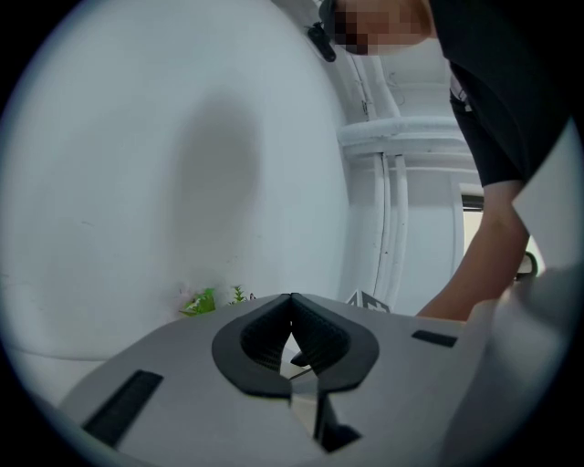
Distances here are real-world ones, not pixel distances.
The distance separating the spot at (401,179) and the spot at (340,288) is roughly 1.165 m.
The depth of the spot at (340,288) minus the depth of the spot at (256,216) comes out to 0.911 m.
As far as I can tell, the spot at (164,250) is 0.200 m from the camera.
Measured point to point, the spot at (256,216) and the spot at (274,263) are 0.174 m apart.
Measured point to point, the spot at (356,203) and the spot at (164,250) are 1.479 m apart.
